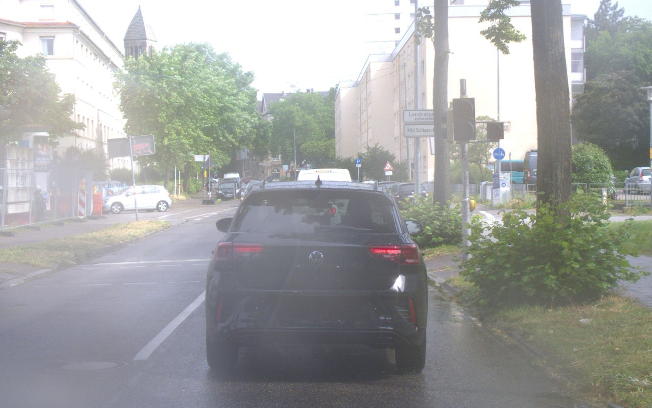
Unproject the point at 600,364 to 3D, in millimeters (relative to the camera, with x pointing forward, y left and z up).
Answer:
(9433, -2242, -1326)

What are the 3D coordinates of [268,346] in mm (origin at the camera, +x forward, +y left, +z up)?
(8670, 414, -1085)

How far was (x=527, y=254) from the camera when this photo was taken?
1348 centimetres

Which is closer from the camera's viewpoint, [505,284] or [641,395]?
[641,395]

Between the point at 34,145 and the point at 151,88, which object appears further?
the point at 151,88

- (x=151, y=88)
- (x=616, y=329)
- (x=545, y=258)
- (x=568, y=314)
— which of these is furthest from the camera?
(x=151, y=88)

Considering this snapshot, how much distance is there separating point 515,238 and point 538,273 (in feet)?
2.67

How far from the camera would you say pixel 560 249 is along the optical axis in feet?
42.1

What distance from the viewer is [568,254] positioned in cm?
1293

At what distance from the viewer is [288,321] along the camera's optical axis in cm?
841

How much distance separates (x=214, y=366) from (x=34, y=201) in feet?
124

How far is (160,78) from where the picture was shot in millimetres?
79019

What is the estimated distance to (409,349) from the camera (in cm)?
864

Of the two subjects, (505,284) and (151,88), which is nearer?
(505,284)

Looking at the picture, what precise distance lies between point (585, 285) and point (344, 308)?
4.94 m

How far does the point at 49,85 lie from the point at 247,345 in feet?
161

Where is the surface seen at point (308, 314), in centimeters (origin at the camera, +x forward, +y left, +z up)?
(855, 12, -84)

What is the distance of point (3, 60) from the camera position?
53250 millimetres

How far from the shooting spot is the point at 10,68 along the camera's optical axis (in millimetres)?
52064

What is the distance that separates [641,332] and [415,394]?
10.1 feet

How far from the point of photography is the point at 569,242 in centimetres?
1285

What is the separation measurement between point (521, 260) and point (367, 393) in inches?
187

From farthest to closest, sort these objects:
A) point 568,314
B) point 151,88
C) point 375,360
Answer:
1. point 151,88
2. point 568,314
3. point 375,360
